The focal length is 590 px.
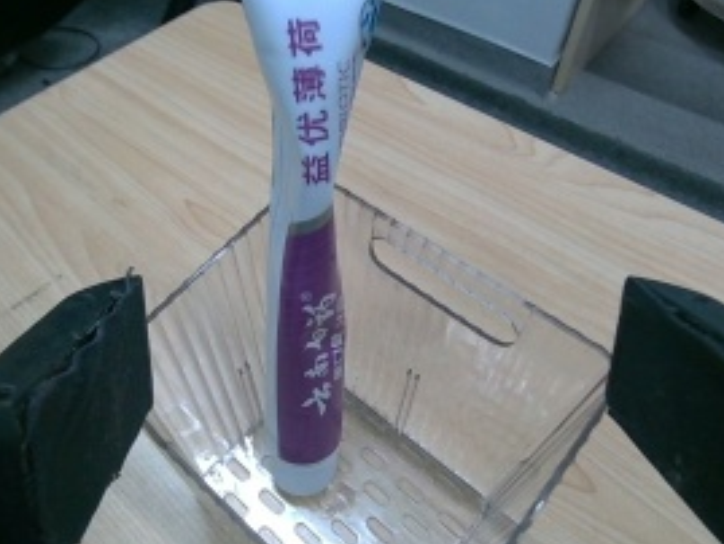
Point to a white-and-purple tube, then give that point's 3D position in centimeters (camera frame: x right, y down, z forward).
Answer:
[305,257], at (-1.6, -0.4, 15.9)

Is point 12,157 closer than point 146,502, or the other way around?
point 146,502

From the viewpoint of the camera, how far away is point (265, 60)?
0.13m

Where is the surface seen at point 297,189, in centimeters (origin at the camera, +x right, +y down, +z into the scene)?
(-1.7, -2.1, 14.8)

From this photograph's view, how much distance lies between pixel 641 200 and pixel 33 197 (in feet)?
1.17

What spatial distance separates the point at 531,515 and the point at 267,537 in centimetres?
12.9

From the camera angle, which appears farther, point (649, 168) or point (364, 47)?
point (649, 168)

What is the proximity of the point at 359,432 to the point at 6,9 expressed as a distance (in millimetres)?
1485

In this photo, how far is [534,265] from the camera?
0.32 meters

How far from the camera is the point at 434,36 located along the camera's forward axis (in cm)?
150.0

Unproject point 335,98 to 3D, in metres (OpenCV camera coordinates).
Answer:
(-0.007, -0.041, 0.138)

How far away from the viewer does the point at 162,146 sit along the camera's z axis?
0.36 m

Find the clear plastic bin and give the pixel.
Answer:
(461, 351)

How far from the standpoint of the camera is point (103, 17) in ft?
5.21

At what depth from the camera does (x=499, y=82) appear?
4.695ft

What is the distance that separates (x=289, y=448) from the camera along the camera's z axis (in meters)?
0.21

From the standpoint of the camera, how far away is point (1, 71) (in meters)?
1.45

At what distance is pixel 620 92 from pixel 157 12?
1253 mm

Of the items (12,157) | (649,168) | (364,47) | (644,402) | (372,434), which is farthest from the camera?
(649,168)
